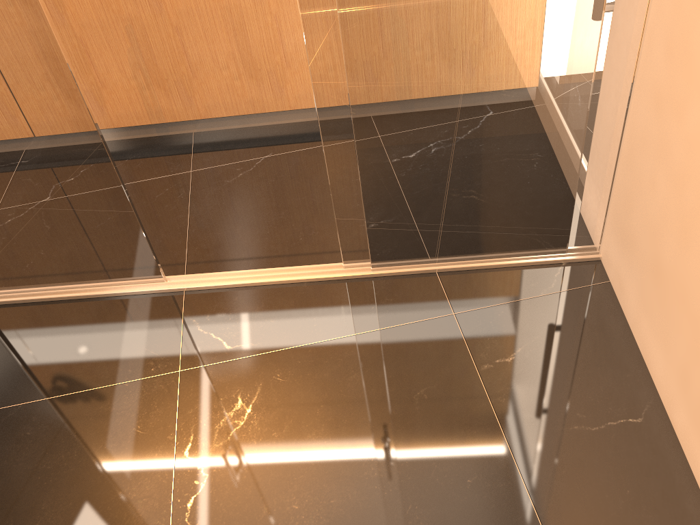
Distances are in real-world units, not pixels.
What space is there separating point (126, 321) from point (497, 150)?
153 centimetres

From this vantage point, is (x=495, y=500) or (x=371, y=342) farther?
(x=371, y=342)

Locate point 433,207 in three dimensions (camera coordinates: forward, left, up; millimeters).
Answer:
(2170, -300, 197)

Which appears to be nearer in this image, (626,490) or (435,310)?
(626,490)

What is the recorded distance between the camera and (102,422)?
202cm

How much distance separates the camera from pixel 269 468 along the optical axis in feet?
5.98

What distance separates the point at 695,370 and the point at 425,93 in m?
1.09

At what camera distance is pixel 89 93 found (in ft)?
10.7

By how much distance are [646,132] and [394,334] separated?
103 centimetres

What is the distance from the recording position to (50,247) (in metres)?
2.38

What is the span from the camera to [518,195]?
2130 millimetres

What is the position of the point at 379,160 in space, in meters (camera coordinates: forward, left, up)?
(2.04, -0.10, 0.34)

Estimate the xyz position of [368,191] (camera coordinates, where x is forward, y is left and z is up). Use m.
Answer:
(2.13, -0.06, 0.25)

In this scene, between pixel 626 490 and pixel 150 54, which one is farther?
pixel 150 54

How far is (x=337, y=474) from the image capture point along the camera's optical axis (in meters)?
1.78

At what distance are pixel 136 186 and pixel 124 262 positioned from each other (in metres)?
0.80

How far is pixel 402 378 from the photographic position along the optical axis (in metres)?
2.01

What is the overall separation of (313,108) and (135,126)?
100cm

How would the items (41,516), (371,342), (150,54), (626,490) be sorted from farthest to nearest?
(150,54), (371,342), (41,516), (626,490)

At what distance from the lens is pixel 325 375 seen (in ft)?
6.74

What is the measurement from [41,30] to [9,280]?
45.1 inches

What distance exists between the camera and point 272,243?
2.62 metres

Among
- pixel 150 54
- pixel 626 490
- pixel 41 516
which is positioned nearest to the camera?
pixel 626 490
